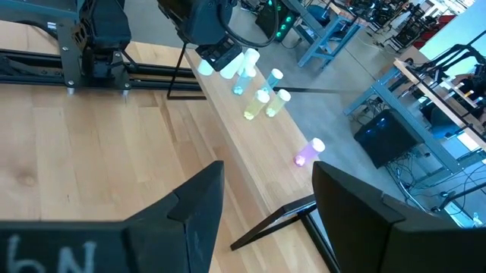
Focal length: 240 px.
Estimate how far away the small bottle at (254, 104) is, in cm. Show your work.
Actual size ≈ 6.6 cm
Edges: (245, 116), (266, 91)
Apparent size = √((266 − 245)² + (116 − 91)²) = 33 px
Depth = focal length × actual size / apparent size = 240 × 6.6 / 33 = 48.0 cm
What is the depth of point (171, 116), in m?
0.594
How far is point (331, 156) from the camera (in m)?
2.489
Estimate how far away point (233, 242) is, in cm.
47.0
